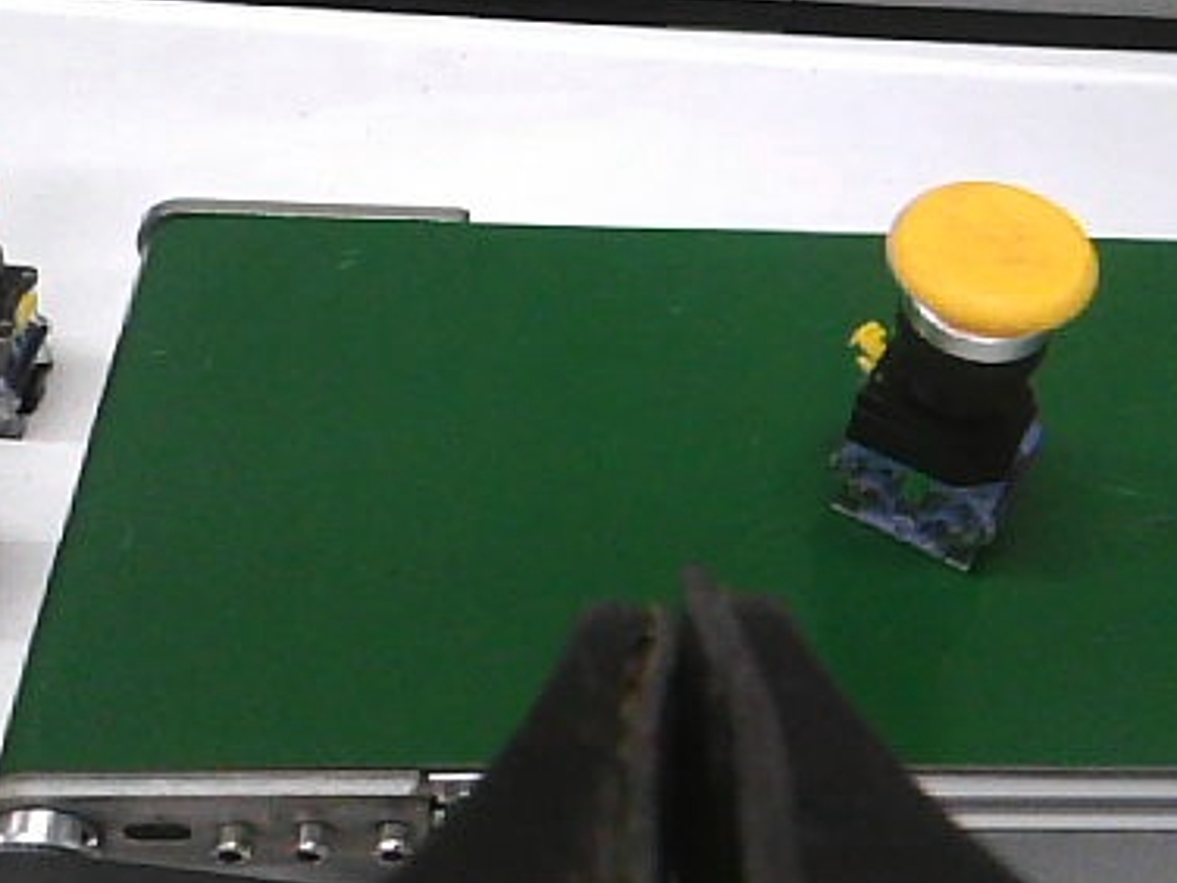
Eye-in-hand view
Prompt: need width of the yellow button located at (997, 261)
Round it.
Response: 4 centimetres

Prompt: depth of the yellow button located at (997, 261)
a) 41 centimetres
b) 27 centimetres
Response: b

